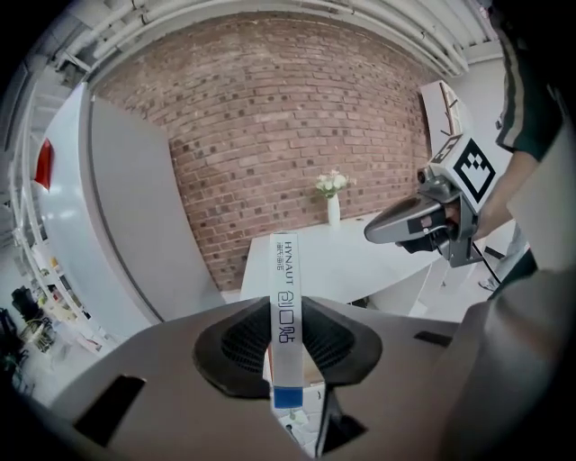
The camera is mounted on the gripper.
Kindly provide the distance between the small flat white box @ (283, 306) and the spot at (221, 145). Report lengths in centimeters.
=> Around 87.5 cm, point to point.
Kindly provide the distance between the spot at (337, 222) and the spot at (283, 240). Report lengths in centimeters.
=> Around 82.3 cm, point to point.
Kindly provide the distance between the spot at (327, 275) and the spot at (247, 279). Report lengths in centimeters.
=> Around 30.6 cm, point to point.
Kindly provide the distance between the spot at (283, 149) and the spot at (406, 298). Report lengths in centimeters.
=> Around 124.2 cm, point to point.
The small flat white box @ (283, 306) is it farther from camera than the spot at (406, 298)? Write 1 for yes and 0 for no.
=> 0
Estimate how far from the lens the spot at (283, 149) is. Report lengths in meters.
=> Around 0.734 m.
